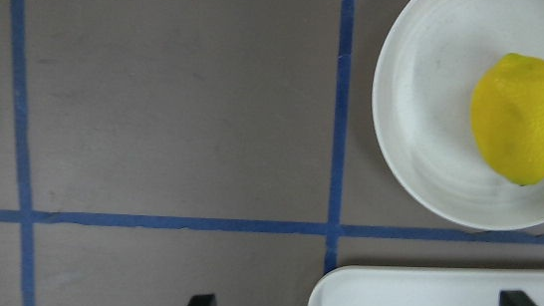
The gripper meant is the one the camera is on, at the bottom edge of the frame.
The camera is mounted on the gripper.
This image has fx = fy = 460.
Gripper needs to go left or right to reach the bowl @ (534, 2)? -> right
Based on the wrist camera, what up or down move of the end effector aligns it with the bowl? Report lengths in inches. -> up by 5.4 inches
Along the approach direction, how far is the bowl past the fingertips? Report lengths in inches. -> about 7.6 inches
